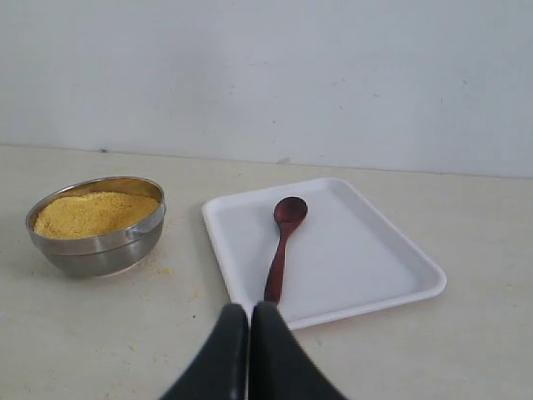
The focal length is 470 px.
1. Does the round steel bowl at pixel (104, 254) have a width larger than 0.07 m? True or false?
true
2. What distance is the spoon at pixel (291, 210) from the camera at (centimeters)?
56.2 cm
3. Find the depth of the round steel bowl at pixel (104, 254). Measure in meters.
0.456 m
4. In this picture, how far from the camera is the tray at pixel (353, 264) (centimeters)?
48.2 cm
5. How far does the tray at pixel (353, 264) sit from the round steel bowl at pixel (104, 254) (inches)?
9.7 in
